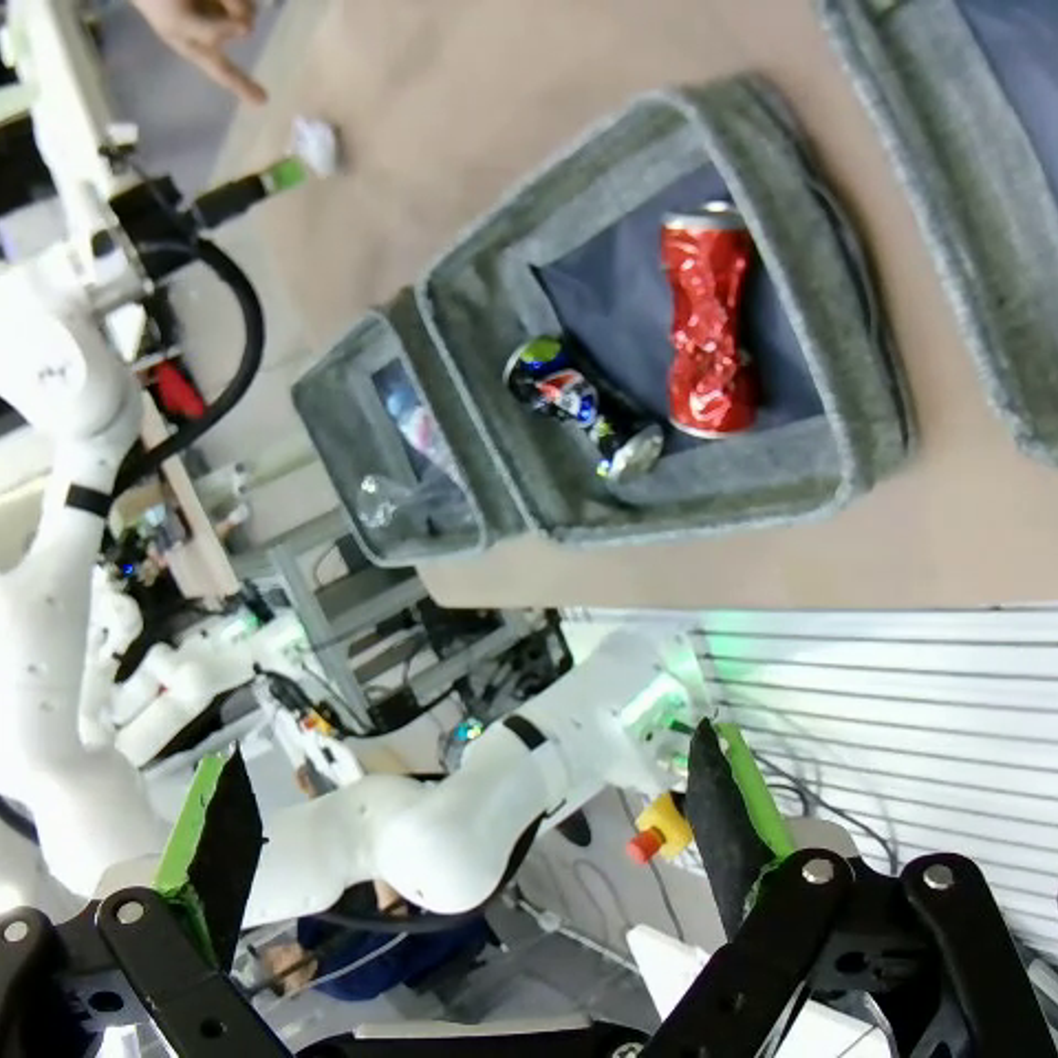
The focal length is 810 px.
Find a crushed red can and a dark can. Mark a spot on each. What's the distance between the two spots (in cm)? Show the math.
Crushed red can: pixel (706, 247), depth ≈ 37.6 cm
Dark can: pixel (549, 380), depth ≈ 53.7 cm
Offset in the image plane ≈ 7.2 cm
Depth offset = 53.7 - 37.6 = 16.1 cm
Distance = sqrt(offset in the image plane^2 + depth offset^2) = sqrt(7.2^2 + 16.1^2) = 17.6 cm
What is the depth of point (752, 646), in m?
0.768
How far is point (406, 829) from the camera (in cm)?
75.8
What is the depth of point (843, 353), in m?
0.337
